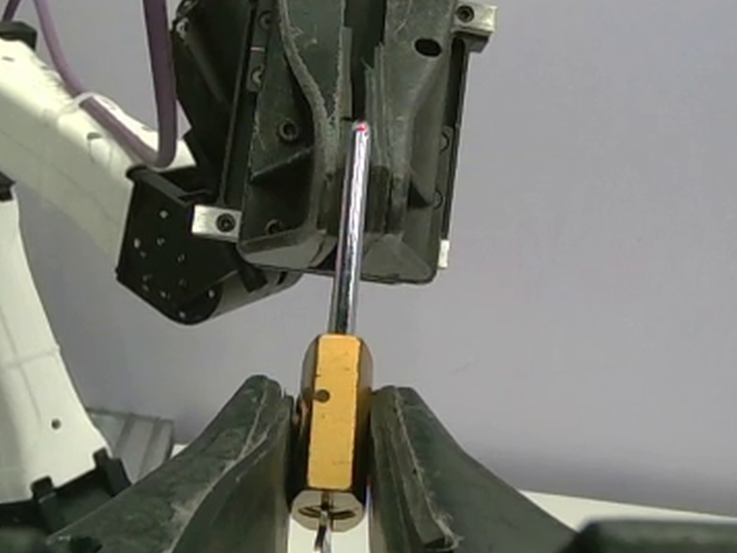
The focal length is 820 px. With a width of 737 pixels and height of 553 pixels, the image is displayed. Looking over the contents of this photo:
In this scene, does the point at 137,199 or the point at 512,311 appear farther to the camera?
the point at 512,311

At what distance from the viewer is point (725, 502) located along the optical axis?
93.5 cm

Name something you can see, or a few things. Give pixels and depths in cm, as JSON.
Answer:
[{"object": "small brass padlock", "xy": [336, 406], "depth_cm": 12.9}]

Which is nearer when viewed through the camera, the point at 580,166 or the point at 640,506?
the point at 580,166

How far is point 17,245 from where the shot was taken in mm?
516

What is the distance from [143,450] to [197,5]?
0.56m

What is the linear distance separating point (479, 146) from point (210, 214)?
0.54 metres

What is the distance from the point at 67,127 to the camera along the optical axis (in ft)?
1.31

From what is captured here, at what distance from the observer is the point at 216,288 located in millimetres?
357

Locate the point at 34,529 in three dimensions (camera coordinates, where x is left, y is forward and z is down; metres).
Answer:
(0.209, 0.496, 0.158)

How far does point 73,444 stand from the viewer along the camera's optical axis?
521 millimetres

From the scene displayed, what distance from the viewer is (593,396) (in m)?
0.87

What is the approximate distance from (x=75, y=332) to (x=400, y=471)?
30.40 inches

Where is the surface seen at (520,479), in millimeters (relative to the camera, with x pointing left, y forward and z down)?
(-170, 909, 227)

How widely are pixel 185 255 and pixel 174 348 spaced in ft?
1.58

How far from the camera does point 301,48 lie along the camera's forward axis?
21.8cm

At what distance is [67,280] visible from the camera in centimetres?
78.4

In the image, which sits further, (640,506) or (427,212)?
(640,506)
